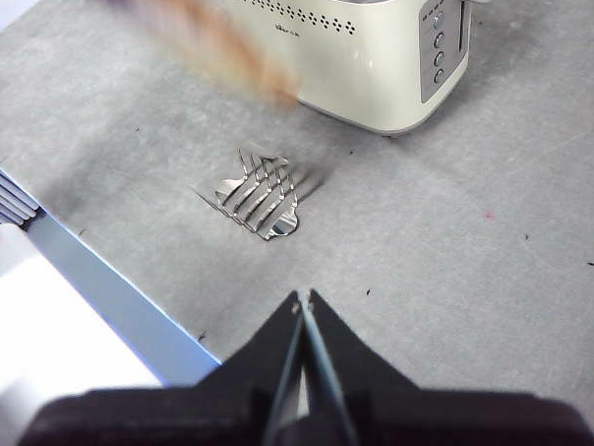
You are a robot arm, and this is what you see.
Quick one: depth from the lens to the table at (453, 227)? 41.3 centimeters
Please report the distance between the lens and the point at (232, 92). 59.1 centimeters
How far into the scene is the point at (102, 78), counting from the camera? 68.2 centimeters
